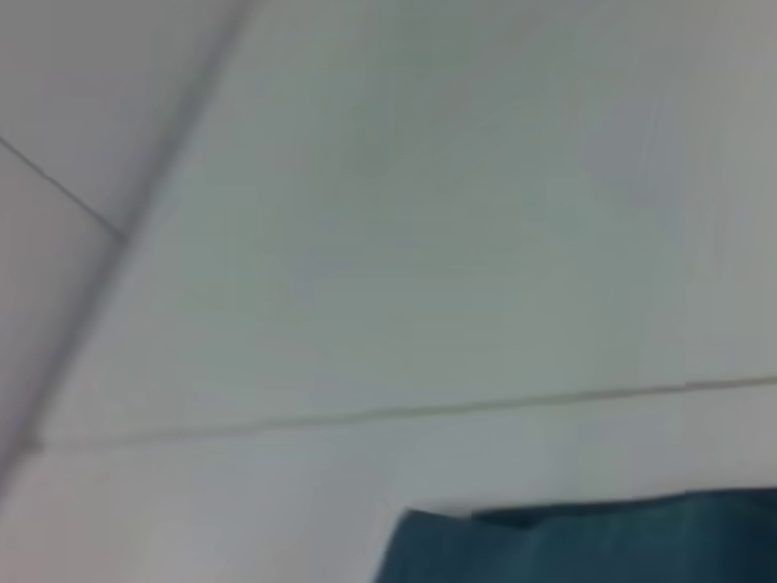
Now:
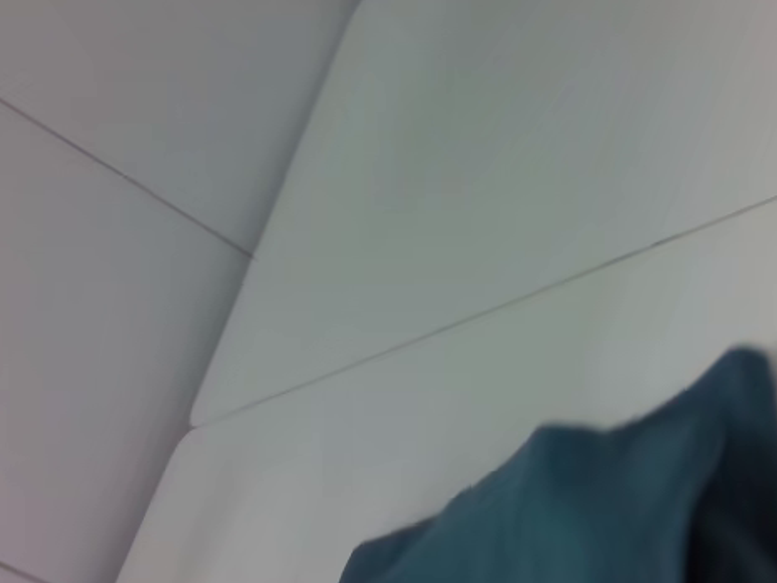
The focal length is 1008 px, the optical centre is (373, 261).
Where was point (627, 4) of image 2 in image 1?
[636, 58]
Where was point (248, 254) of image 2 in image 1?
[121, 238]
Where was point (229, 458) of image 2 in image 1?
[88, 498]
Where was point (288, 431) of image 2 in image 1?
[170, 485]
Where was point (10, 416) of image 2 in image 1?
out of view
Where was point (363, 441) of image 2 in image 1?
[274, 528]
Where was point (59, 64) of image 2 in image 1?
out of view
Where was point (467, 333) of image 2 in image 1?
[421, 423]
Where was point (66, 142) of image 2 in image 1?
out of view
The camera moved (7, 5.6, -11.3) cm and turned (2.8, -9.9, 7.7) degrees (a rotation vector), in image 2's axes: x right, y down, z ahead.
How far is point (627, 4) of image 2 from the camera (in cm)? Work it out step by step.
Same point in image 1: (636, 58)
Lens distortion: small
Without the rotation = (636, 58) rotated by (-2.8, 9.9, -7.7) degrees = (800, 51)
Shift in x = 800 - 627 = 173 px
Pixels from centre = 800 - 373 = 427 px
Depth = (focal length * move right - pixels from centre * move ahead) / shift = (1008 * 7 - 427 * (-11.3)) / 173 = (7056 - (-4825.1)) / 173 = 11881.1 / 173 = 68.7 cm
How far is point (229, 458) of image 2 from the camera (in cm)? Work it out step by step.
Same point in image 1: (88, 498)
Lens distortion: small
Without the rotation = (88, 498) rotated by (-2.8, 9.9, -7.7) degrees = (303, 567)
Shift in y = 567 - 458 = 109 px
Pixels from centre = 567 - 261 = 306 px
Depth = (focal length * move down - pixels from centre * move ahead) / shift = (1008 * 5.6 - 306 * (-11.3)) / 109 = (5644.8 - (-3457.8)) / 109 = 9102.6 / 109 = 83.5 cm
